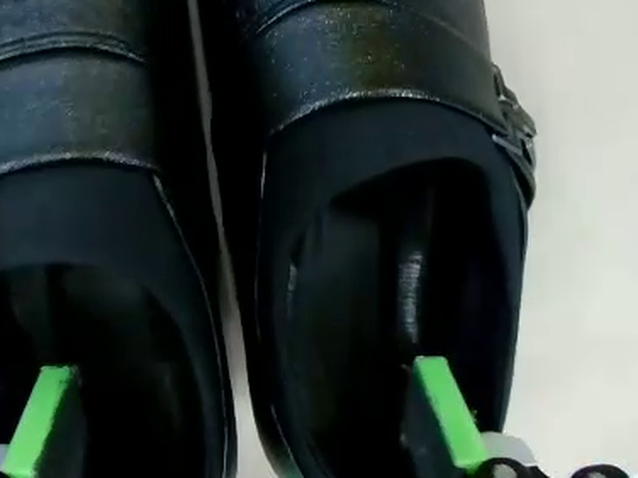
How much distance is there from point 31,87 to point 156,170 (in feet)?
0.095

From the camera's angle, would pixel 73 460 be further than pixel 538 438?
No

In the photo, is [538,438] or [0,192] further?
[538,438]

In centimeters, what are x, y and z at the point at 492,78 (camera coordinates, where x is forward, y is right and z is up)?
(13.2, 4.0, 3.6)

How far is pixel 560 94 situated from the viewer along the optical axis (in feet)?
0.724

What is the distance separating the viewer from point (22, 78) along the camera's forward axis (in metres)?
0.104

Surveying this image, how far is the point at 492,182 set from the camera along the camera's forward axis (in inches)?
4.77

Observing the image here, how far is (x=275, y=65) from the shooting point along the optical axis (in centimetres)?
12.0

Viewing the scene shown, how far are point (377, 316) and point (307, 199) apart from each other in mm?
38

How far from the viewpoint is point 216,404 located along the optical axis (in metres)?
0.123

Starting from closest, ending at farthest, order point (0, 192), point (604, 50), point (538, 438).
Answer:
1. point (0, 192)
2. point (604, 50)
3. point (538, 438)

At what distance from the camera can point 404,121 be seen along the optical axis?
113 millimetres

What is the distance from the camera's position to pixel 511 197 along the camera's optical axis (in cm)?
12.5

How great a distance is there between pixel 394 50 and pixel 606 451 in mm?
264

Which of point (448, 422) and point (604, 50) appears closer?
point (448, 422)

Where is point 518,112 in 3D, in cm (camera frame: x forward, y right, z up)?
(13.5, 4.6, 2.8)

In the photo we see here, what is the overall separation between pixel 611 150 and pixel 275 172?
0.579ft

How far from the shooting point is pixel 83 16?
0.110 meters

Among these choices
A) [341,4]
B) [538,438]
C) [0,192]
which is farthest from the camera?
[538,438]

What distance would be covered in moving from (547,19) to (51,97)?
18.2 centimetres

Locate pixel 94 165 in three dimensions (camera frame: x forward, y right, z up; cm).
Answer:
(10.1, -3.9, 1.3)

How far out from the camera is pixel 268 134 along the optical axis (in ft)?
0.388

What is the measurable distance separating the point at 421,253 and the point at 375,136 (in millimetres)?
34
